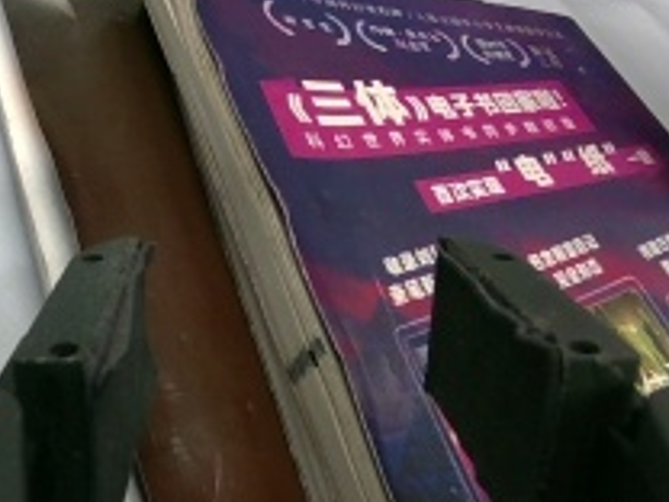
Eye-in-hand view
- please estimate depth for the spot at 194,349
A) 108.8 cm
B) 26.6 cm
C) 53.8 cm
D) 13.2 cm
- D
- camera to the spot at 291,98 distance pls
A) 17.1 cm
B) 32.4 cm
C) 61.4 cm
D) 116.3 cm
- A
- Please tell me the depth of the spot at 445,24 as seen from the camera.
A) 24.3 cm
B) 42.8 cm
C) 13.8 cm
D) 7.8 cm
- A
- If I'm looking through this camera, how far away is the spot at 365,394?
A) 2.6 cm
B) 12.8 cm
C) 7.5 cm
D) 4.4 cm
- B
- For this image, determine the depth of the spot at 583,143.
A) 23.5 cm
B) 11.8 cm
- A
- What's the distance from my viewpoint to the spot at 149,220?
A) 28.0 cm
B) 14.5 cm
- B
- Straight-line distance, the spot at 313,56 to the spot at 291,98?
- 2.5 cm.
